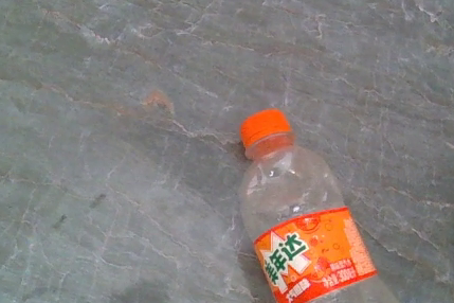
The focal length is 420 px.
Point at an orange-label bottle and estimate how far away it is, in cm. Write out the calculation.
Pixel: (315, 254)
Edge pixels: (266, 274), (360, 235)
Apparent span = √((360 − 266)² + (274 − 235)²) = 102 px
True span ≈ 5.5 cm
Depth = focal length × true span ÷ apparent span = 420 × 5.5 ÷ 102 = 22.6 cm
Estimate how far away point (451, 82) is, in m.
0.338
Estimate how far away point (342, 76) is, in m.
0.311
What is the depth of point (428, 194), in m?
0.302
